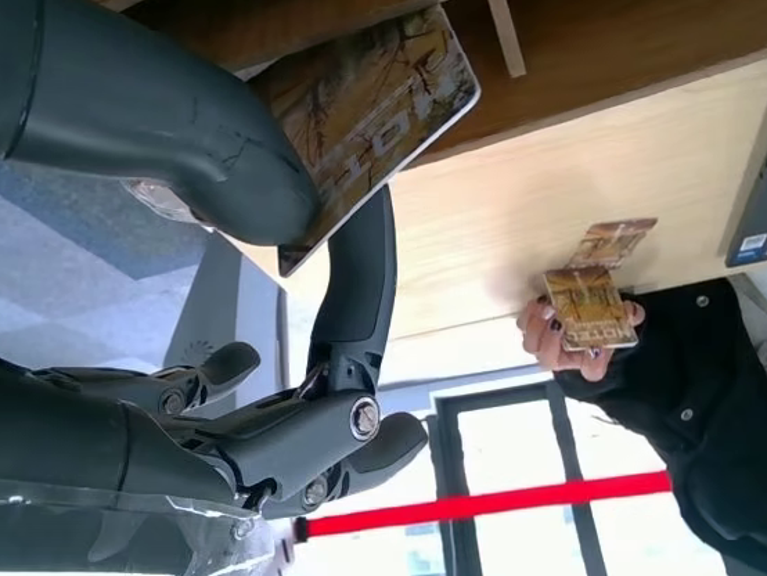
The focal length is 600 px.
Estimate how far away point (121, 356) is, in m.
2.74
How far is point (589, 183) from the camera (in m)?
0.41
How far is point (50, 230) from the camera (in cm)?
176.6
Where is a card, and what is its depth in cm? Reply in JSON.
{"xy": [583, 294], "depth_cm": 51.2}
